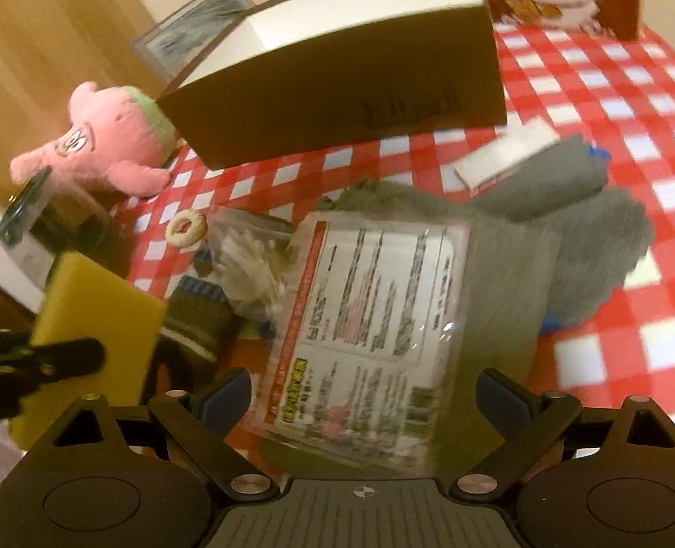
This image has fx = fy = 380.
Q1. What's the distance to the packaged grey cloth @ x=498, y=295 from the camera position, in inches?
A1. 7.4 in

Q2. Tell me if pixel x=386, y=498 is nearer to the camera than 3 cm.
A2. No

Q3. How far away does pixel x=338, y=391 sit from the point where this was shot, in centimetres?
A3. 20.5 cm

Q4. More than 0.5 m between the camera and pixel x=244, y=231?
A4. No

